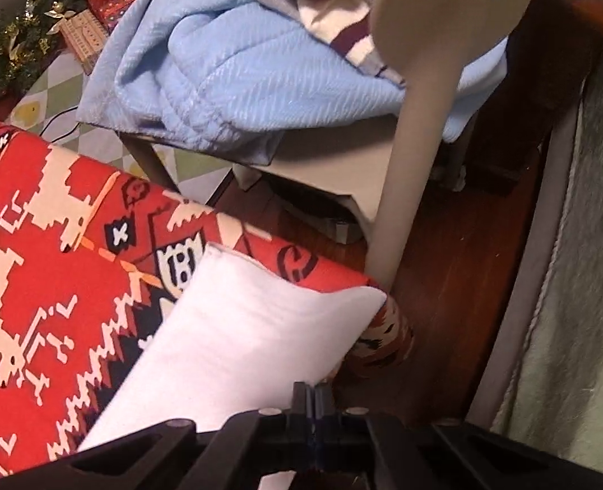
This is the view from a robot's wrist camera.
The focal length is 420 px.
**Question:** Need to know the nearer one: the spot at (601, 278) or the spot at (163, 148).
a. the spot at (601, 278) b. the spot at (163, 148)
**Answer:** a. the spot at (601, 278)

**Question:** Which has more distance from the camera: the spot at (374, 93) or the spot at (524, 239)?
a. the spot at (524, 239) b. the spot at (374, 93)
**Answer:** a. the spot at (524, 239)

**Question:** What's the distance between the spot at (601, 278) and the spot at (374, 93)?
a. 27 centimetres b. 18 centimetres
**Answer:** a. 27 centimetres

